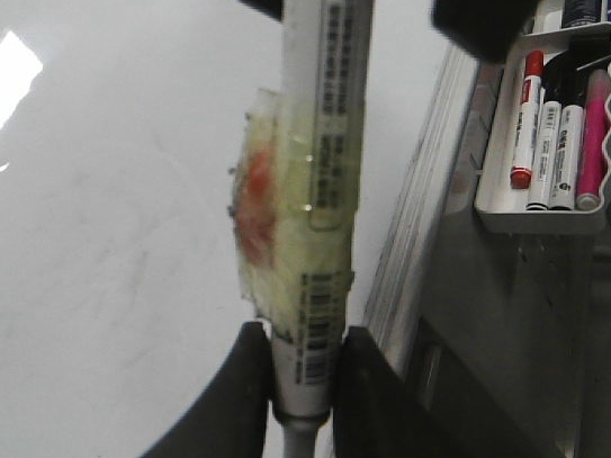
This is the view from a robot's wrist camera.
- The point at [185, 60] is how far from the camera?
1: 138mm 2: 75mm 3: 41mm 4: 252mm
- 4
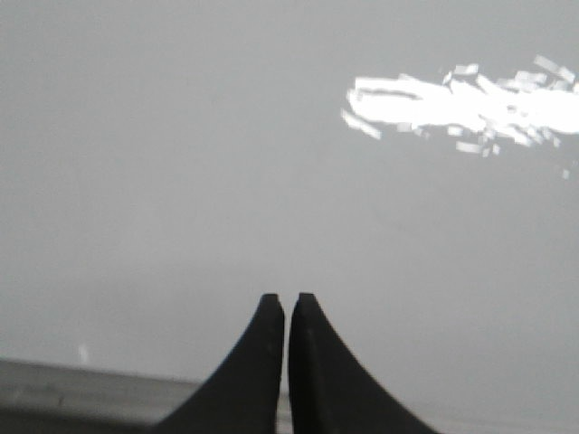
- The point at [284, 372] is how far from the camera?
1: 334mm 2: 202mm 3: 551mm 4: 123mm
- 2
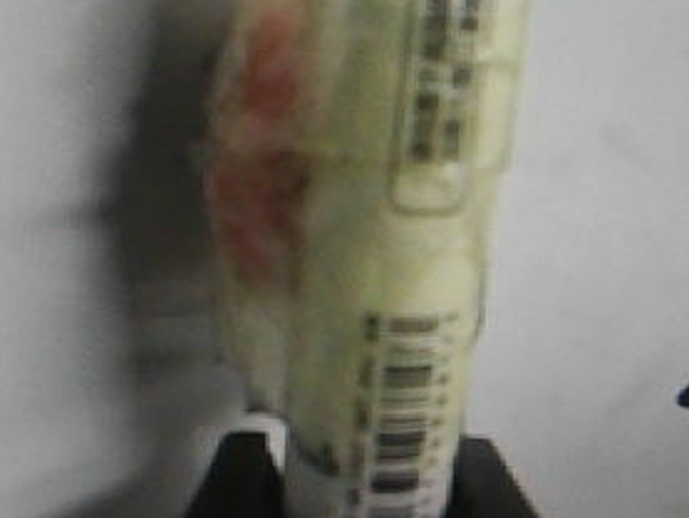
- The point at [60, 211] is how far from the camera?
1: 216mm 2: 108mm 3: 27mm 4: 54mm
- 2
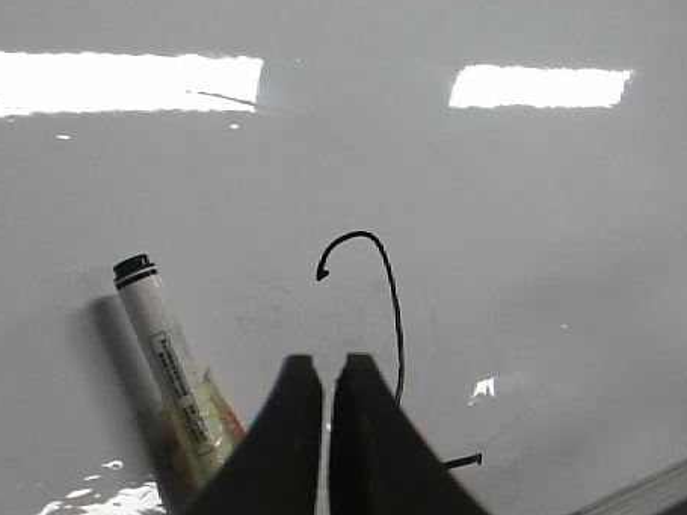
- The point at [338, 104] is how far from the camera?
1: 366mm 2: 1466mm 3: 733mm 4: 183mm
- 1
